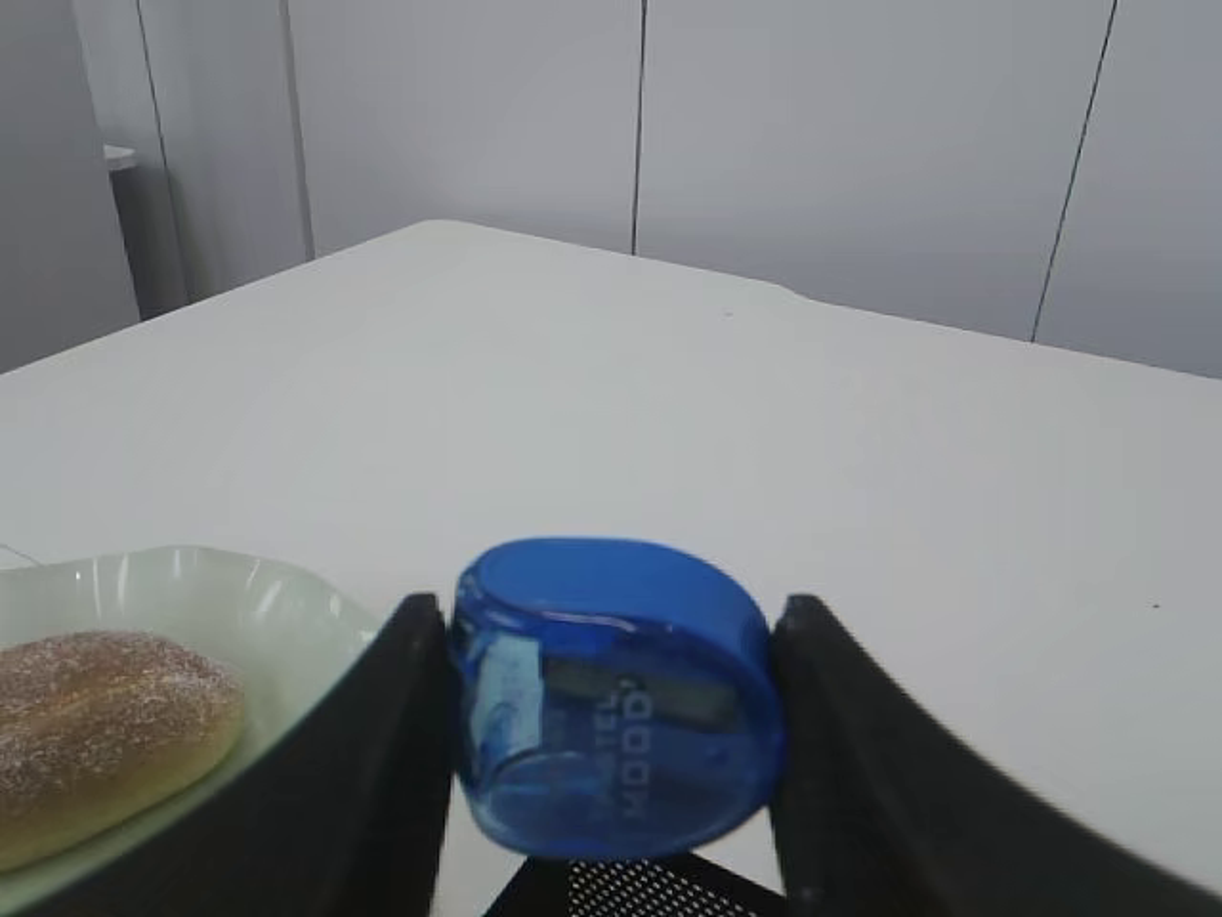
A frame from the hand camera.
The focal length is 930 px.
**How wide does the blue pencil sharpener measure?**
Around 3.5 centimeters

